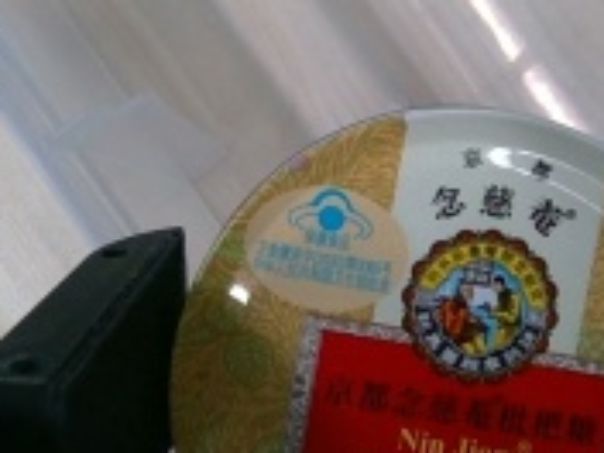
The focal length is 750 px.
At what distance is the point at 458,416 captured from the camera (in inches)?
3.14

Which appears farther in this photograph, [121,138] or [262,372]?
[121,138]

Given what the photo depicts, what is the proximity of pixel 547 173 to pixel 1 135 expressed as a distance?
210 mm

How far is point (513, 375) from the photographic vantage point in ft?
0.259

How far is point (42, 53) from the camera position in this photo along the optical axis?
0.809ft

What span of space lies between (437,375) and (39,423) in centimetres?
3.9

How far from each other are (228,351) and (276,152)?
16.2 centimetres

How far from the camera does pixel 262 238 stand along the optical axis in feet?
0.270

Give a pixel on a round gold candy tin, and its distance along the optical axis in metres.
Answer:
(458, 375), 0.079 metres

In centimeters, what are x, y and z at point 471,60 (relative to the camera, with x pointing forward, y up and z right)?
(23.7, 5.4, 5.5)

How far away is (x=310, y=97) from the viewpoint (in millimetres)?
241

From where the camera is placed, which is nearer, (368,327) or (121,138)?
(368,327)

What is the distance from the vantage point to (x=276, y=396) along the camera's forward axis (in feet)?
0.270

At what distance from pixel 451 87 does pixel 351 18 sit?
0.039 metres

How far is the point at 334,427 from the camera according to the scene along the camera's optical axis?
0.267 ft

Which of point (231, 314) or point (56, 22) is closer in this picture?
point (231, 314)

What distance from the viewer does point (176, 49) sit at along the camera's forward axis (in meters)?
0.244

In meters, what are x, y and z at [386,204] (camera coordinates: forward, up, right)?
(0.080, 0.002, 0.009)
